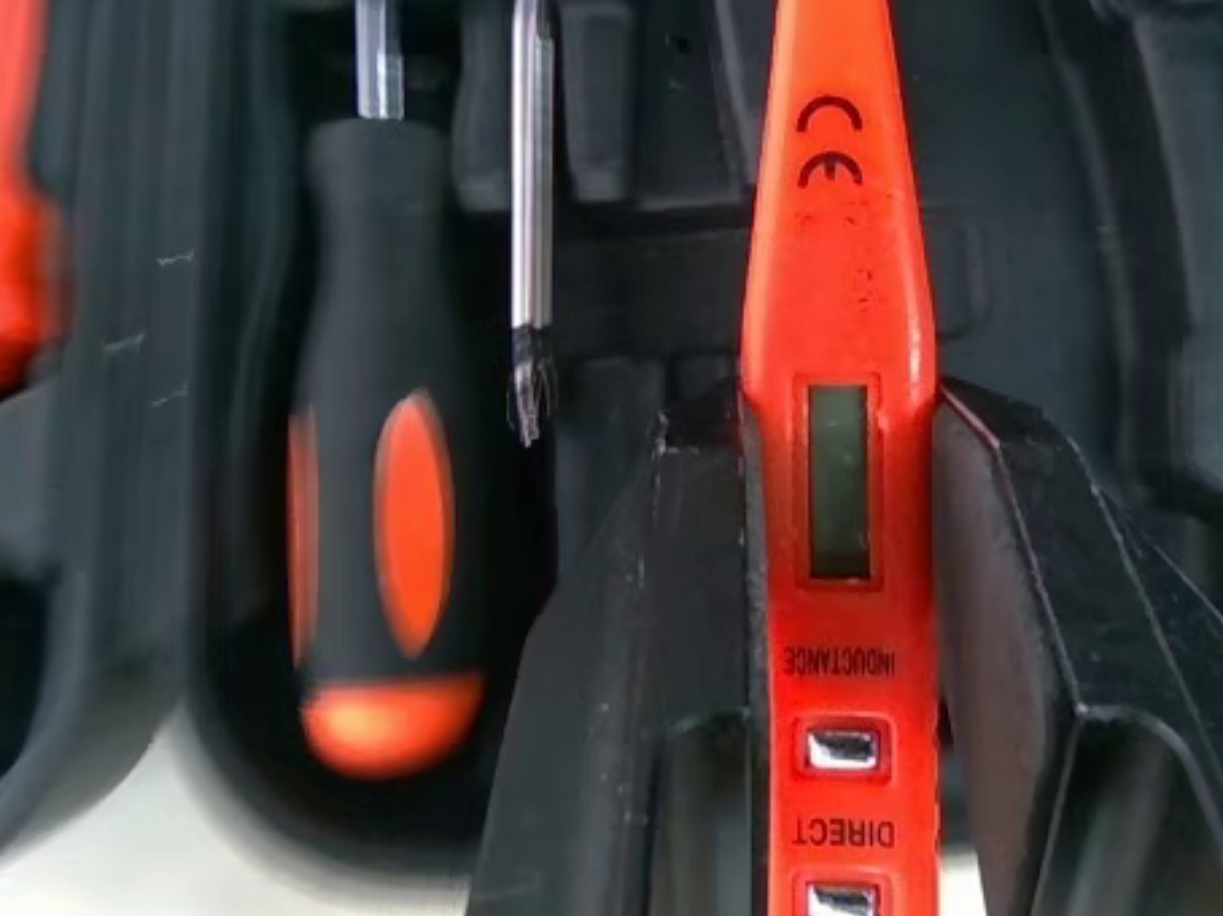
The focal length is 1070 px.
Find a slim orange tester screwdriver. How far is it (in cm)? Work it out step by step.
Pixel: (828, 327)
Edge pixels: (742, 340), (936, 340)
Span in pixels = 936 - 742 = 194 px
Actual span ≈ 1.7 cm
Depth = focal length × actual span / span in pixels = 1070 × 1.7 / 194 = 9.4 cm
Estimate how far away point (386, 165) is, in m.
0.14
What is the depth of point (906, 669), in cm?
9.0
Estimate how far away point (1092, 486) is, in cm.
7.8
